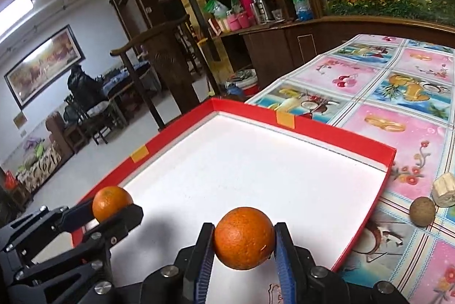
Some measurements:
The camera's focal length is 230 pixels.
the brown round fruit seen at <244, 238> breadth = 0.03 m.
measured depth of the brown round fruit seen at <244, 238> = 0.10 m.
